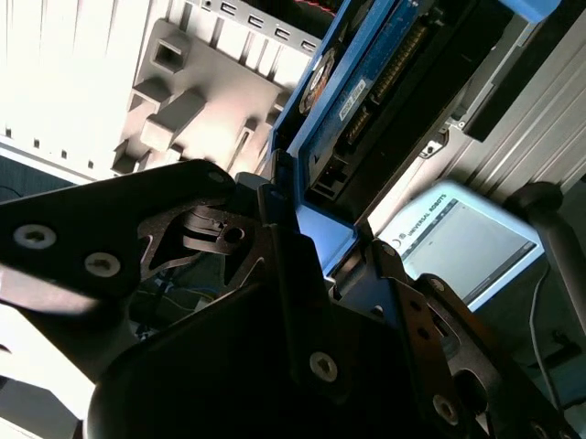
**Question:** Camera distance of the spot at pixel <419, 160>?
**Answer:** about 51.3 centimetres

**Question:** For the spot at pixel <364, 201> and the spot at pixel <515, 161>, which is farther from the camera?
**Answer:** the spot at pixel <515, 161>

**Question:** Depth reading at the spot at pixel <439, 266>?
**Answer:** about 57.6 centimetres

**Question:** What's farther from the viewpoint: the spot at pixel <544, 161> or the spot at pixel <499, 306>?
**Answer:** the spot at pixel <499, 306>

